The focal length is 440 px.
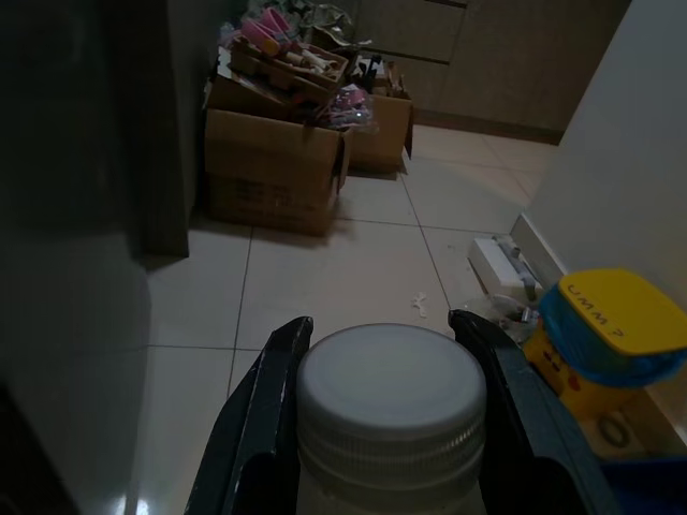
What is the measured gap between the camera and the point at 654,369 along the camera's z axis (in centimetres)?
83.5

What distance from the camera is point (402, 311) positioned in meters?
1.196

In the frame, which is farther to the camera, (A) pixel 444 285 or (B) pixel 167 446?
(A) pixel 444 285

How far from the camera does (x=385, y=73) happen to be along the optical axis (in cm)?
161.8

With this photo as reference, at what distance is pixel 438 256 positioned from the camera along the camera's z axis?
1.430 m

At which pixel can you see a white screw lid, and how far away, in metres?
[389, 393], 0.074 metres

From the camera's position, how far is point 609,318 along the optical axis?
88.2 centimetres

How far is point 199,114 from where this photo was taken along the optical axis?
3.882ft

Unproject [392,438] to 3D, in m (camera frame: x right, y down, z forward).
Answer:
(0.007, 0.029, 0.068)

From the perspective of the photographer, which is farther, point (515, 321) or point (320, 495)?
point (515, 321)

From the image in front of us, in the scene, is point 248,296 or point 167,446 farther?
point 248,296

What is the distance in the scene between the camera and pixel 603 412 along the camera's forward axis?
100.4cm

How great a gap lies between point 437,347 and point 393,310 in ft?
3.684

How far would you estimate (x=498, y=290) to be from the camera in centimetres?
123.8

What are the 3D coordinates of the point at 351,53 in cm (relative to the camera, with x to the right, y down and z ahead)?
(2.3, -70.9, 156.5)

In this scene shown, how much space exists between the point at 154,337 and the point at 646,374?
40.31 inches

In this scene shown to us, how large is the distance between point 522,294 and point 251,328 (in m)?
0.745

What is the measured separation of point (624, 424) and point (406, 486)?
120.3 cm
